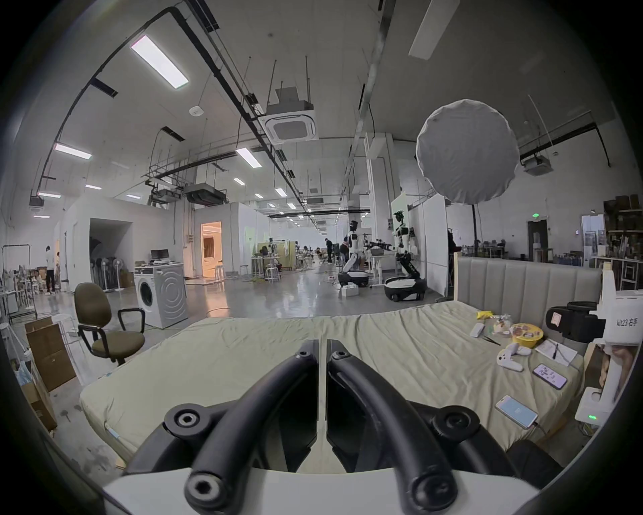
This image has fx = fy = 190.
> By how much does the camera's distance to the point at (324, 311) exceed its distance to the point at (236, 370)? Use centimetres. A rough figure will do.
The point at (324, 311) is 236cm farther back.
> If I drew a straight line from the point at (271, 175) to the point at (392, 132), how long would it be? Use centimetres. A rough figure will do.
About 512cm, straight-line.
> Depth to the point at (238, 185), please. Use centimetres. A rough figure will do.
Approximately 757cm.
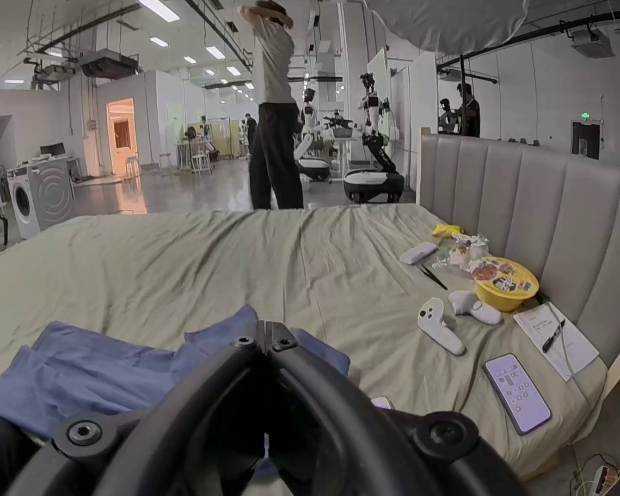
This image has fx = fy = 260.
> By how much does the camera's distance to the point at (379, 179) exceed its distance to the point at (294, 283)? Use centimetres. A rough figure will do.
The point at (379, 179) is 221cm farther back.
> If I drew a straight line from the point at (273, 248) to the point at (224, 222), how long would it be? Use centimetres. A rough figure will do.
About 33cm, straight-line.
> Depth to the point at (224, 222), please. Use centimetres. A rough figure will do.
Approximately 104cm.
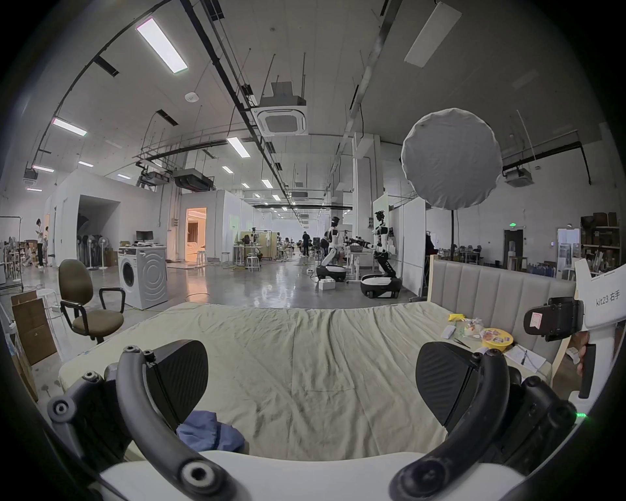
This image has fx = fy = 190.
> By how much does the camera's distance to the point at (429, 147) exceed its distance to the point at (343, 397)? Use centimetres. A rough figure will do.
The point at (429, 147) is 60cm farther back.
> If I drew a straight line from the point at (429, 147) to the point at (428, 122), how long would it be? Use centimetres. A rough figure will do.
About 19cm, straight-line.
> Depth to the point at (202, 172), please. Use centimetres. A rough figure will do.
Approximately 640cm.
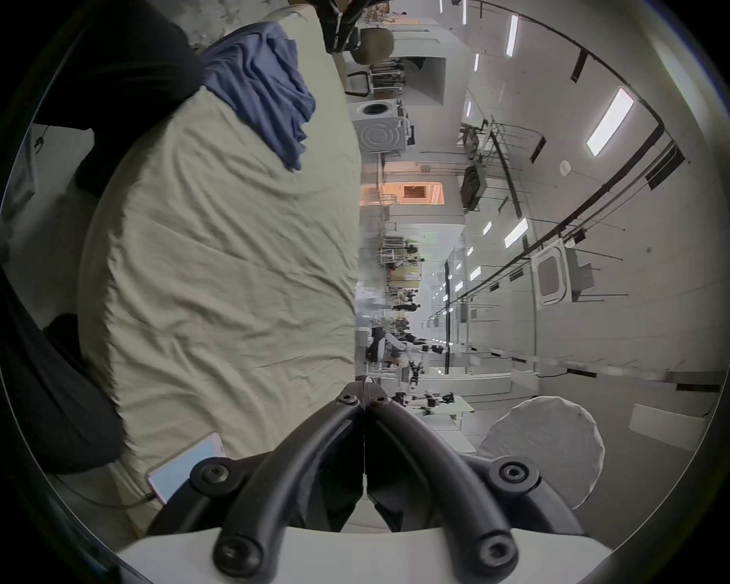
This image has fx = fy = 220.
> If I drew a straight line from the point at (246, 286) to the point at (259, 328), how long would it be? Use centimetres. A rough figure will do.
About 9cm, straight-line.
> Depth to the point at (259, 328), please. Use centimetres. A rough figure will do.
Approximately 38cm.
